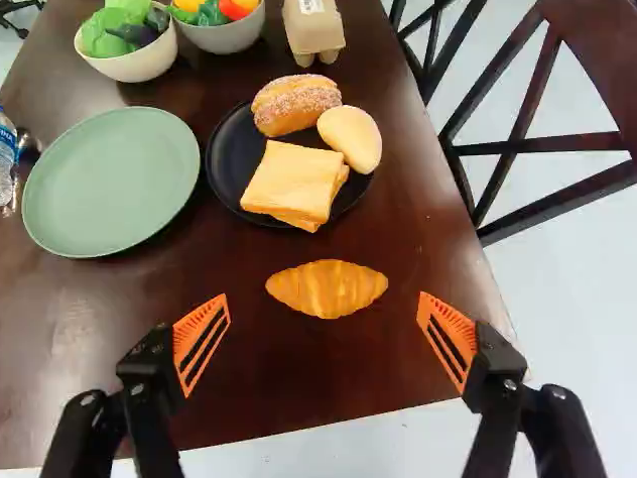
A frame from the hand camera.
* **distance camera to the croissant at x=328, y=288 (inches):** 10.3
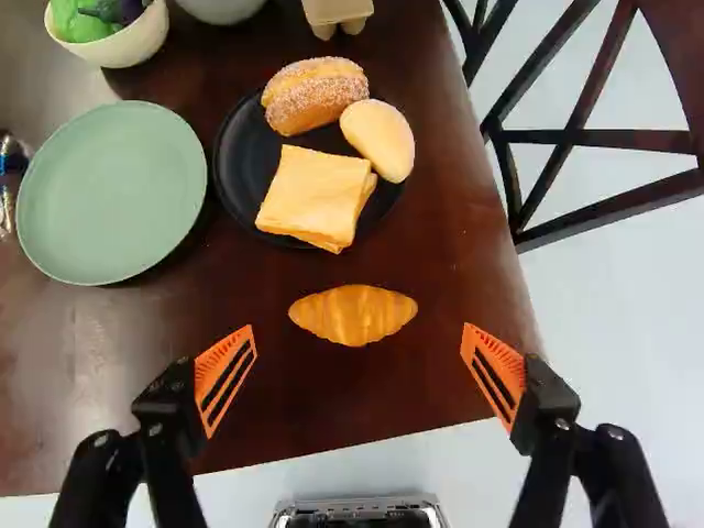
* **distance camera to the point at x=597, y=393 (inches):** 39.6
